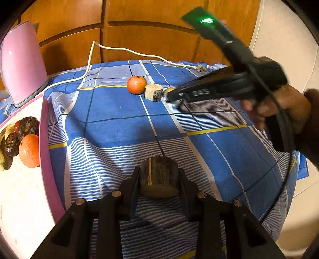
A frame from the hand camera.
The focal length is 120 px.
Quick one: depth of the blue checked cloth at (119,123)?
[1] 9.5 centimetres
[2] 16.3 centimetres
Answer:
[2]
Could you figure out which of the dark brown cylindrical chunk at (159,181) and the pale cut cylinder at (153,93) is farther away?
[1] the pale cut cylinder
[2] the dark brown cylindrical chunk
Answer:
[1]
What width must the gripper clear to close on the pale cut cylinder at (153,93)?
[1] 1.5 centimetres
[2] 3.1 centimetres
Answer:
[2]
Next, the distance between the blue checked cloth at (119,123) and the dark brown cylindrical chunk at (159,181).
[1] 10.8 centimetres
[2] 7.7 centimetres
[3] 15.1 centimetres
Answer:
[1]
